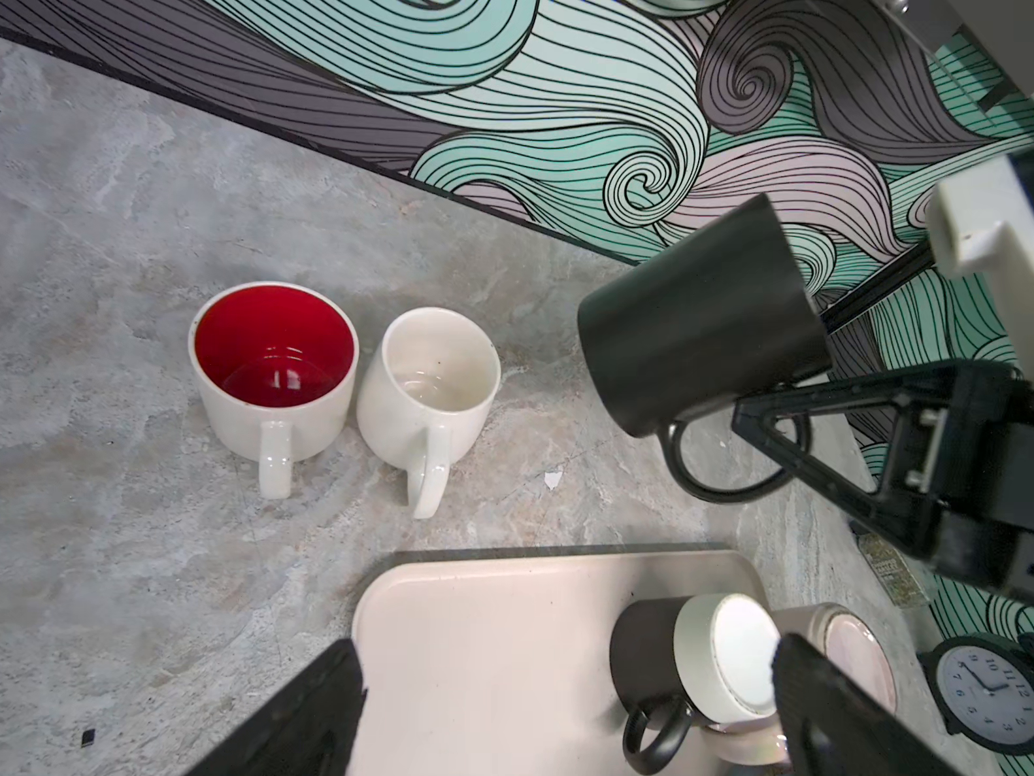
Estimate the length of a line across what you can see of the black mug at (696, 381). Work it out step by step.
Physical size ≈ 9.5 cm
Edge pixels: (620, 426), (816, 313)
Size in pixels = √((816 - 620)² + (426 - 313)²) = 226 px
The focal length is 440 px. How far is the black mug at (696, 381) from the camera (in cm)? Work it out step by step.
Distance from the camera = focal length · physical size / size in pixels = 440 · 9.5 / 226 = 18.5 cm
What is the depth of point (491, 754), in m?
0.283
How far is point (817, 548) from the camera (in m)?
0.535
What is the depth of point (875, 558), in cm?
56.1
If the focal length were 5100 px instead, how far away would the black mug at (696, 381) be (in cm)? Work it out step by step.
Distance from the camera = focal length · physical size / size in pixels = 5100 · 9.5 / 226 = 214.4 cm
